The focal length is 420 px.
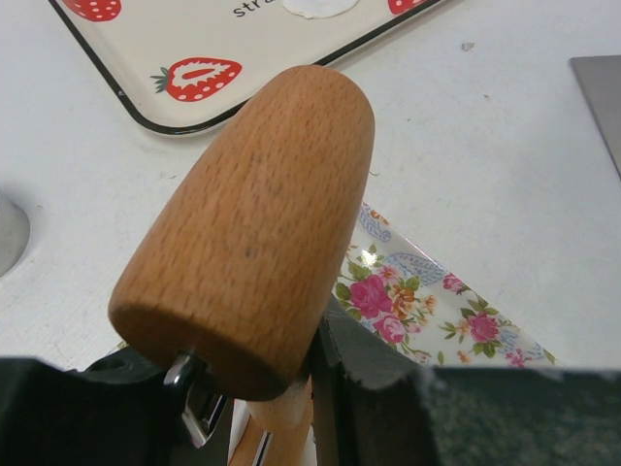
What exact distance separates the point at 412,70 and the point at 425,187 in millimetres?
107

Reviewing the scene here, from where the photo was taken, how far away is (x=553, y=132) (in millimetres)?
306

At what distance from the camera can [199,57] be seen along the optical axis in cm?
33.3

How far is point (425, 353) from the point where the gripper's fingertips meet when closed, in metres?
0.123

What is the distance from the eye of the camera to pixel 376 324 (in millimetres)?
241

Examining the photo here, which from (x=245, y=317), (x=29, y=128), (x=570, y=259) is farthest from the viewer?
(x=29, y=128)

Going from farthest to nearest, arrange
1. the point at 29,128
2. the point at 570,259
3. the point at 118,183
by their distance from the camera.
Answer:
the point at 29,128
the point at 118,183
the point at 570,259

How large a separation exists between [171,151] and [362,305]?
0.563ft

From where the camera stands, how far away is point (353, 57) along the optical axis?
13.27 inches

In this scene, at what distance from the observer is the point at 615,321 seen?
0.246 meters

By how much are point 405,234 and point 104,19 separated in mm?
314

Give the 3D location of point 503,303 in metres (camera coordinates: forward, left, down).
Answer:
(0.250, -0.113, 0.041)

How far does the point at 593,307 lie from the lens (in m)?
0.250

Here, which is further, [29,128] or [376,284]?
[29,128]

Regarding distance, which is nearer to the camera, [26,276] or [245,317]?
[245,317]

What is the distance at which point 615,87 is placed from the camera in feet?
1.063

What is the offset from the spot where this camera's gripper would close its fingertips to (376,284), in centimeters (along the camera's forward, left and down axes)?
(10.3, -5.2, 1.2)

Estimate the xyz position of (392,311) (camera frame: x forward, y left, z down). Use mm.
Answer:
(245, -47, 45)

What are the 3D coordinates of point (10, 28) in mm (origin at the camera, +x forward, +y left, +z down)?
(353, 264, -180)

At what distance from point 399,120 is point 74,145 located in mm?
239

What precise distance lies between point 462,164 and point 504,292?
9.2cm

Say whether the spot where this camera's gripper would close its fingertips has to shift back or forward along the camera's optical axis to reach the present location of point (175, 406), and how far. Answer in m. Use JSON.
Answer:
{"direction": "back", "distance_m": 0.087}

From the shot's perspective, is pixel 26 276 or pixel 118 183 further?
pixel 118 183

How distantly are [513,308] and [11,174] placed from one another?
1.137 ft

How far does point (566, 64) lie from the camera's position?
1.098 ft

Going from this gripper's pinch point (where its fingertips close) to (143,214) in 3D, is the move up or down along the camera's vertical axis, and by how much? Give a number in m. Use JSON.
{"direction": "up", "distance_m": 0.031}

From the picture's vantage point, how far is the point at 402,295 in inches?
9.79
